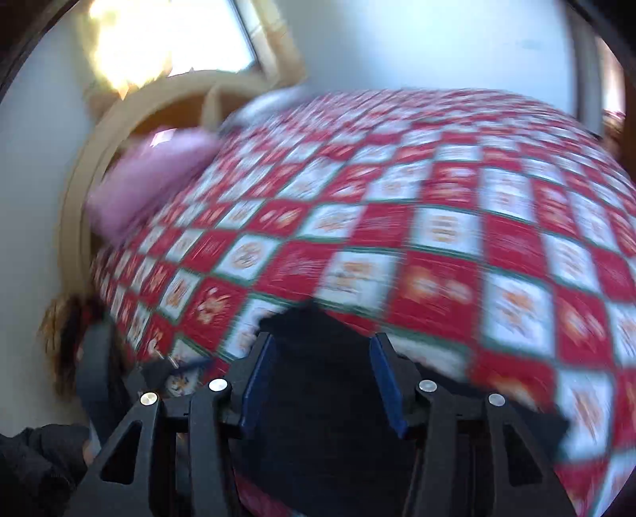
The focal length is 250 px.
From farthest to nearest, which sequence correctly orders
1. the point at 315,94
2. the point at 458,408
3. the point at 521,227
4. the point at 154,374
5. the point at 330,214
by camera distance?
1. the point at 315,94
2. the point at 330,214
3. the point at 521,227
4. the point at 154,374
5. the point at 458,408

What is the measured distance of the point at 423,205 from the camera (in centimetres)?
32.5

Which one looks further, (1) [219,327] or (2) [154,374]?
(1) [219,327]

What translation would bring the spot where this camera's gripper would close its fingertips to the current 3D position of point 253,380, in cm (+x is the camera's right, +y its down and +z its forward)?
(-2.5, 0.2, -4.8)

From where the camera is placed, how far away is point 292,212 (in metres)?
0.407

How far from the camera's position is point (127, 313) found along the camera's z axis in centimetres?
40.9

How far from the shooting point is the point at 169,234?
51.6 cm

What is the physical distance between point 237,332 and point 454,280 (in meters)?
0.254

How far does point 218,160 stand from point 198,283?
2.276 ft

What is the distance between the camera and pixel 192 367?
0.257m

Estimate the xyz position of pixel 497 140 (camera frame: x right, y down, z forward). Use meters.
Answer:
(0.416, -0.313, 0.398)

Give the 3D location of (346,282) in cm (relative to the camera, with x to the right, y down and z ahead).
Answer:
(3.0, 1.0, 27.8)

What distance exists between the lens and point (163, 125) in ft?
2.959

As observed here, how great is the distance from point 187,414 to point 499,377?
8.84 inches

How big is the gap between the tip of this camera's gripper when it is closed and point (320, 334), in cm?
10.6

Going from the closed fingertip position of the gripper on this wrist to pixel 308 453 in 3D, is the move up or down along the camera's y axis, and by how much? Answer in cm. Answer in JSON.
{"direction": "down", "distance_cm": 10.8}

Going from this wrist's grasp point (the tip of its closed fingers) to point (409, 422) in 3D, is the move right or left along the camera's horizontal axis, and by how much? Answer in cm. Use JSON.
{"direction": "right", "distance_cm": 2.7}

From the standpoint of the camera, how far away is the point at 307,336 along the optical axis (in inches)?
9.25

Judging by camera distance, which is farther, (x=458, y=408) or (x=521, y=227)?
(x=521, y=227)

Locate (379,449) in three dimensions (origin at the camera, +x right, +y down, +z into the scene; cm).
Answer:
(4.6, 13.6, 15.0)

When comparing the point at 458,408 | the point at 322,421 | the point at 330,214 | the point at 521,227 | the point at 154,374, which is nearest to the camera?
the point at 458,408

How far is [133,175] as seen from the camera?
1.991ft

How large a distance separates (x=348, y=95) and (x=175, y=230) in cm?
126.0

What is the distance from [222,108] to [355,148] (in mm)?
1166

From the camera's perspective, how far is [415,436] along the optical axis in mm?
61

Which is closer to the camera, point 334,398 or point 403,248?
point 334,398

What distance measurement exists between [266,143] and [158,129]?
0.709 m
